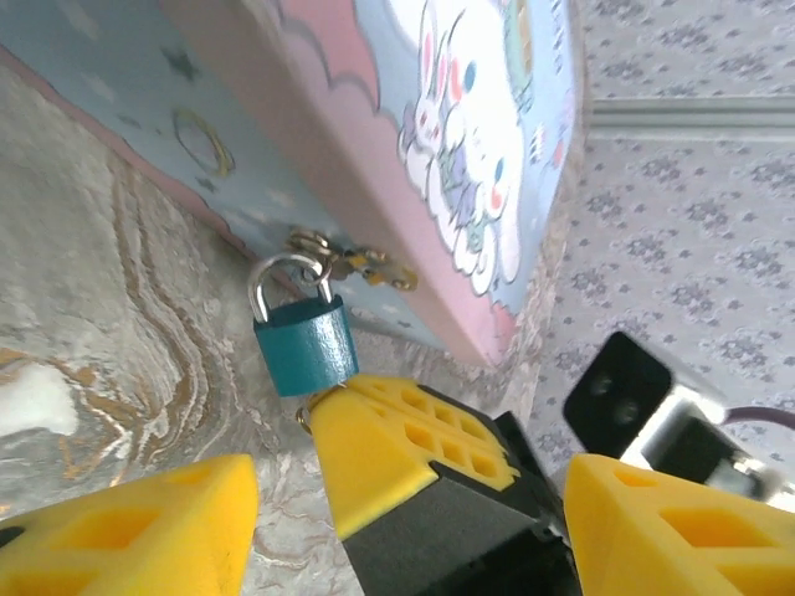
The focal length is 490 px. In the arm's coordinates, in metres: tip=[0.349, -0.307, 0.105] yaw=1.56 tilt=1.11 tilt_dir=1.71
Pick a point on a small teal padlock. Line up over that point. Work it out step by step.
Small teal padlock: at (304, 342)
Spot straight below the gripper: (121, 384)
Error right in the image ≈ 0.026 m
Error up in the image ≈ 0.010 m
Image right, in the arm's axes = (cos(yaw), sin(yaw)) = (cos(1.56), sin(1.56)) = (0.011, 1.000)
Image up, in the arm's axes = (-sin(yaw), cos(yaw)) = (-1.000, 0.011)
Move = error right × image right + error up × image up = 0.026 × (0.011, 1.000) + 0.010 × (-1.000, 0.011) = (-0.010, 0.026) m
Goal = tip + move = (0.349, -0.307) + (-0.010, 0.026) = (0.339, -0.281) m
Distance to move = √((-0.010)² + 0.026²) = 0.028 m
Already lined up (within 0.02 m)? 0.028 ≥ 0.02, so no
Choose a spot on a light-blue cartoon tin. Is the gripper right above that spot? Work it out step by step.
Light-blue cartoon tin: at (373, 124)
Spot straight below the gripper: (121, 384)
Error right in the image ≈ 0.008 m
Error up in the image ≈ 0.064 m
Image right, in the arm's axes = (cos(yaw), sin(yaw)) = (cos(1.56), sin(1.56)) = (0.011, 1.000)
Image up, in the arm's axes = (-sin(yaw), cos(yaw)) = (-1.000, 0.011)
Move = error right × image right + error up × image up = 0.008 × (0.011, 1.000) + 0.064 × (-1.000, 0.011) = (-0.064, 0.009) m
Goal = tip + move = (0.349, -0.307) + (-0.064, 0.009) = (0.285, -0.298) m
Distance to move = √((-0.064)² + 0.009²) = 0.065 m
Lined up (within 0.02 m)? 0.065 ≥ 0.02, so no
